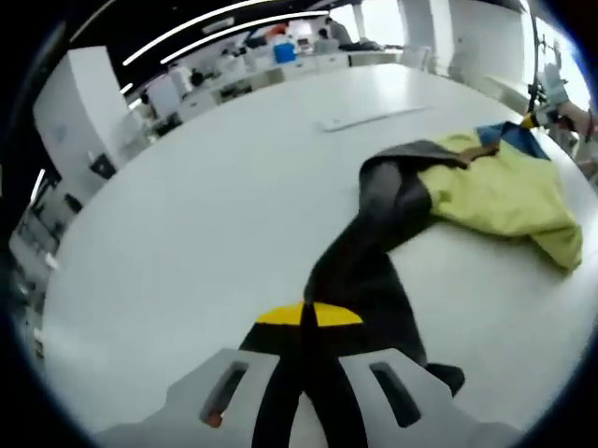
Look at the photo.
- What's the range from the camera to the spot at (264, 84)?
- 132 inches.
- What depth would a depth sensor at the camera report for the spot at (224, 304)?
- 6 inches.
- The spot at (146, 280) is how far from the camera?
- 7 inches.
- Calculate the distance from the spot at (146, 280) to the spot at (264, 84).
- 170 inches.
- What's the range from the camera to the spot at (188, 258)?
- 7 inches.
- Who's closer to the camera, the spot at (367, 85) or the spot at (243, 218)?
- The spot at (243, 218).
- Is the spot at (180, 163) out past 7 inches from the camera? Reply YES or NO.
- YES.
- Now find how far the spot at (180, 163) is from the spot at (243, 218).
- 11 inches.
